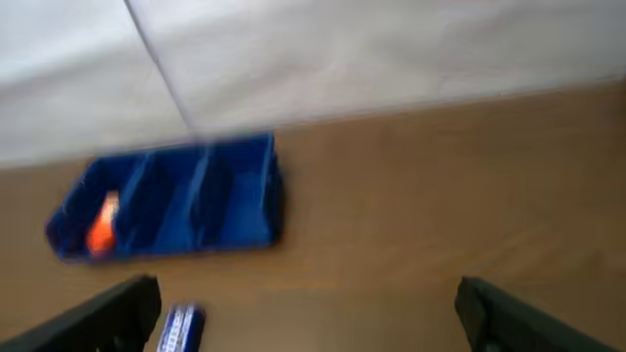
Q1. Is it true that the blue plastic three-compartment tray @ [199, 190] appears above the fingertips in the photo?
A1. Yes

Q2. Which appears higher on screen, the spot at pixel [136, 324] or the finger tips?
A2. The finger tips

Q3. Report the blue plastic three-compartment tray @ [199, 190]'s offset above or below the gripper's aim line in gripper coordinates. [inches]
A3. Down: 5.5 inches

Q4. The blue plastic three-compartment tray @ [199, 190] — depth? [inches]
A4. Around 16.6 inches

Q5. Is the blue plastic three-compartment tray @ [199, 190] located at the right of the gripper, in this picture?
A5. No

